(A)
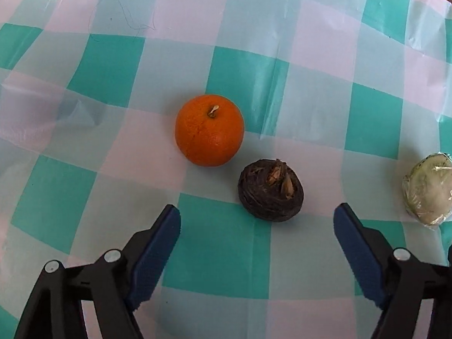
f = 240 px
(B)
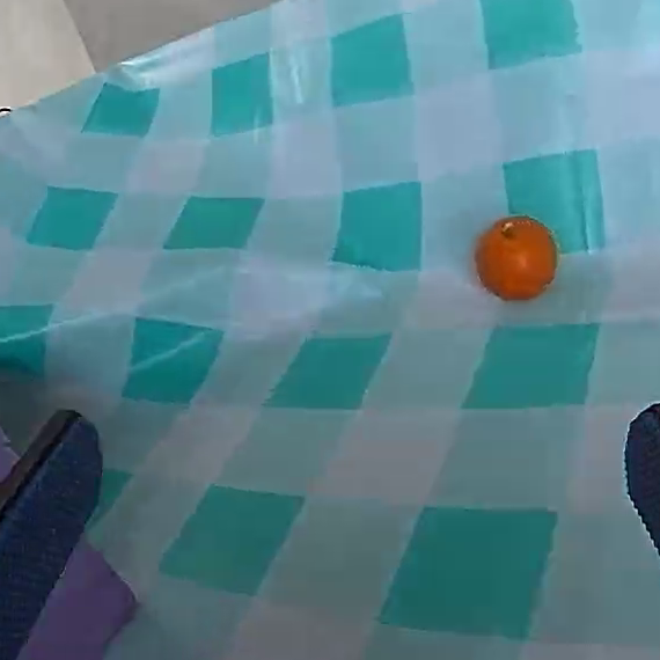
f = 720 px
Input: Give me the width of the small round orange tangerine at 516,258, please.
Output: ~4.5 centimeters
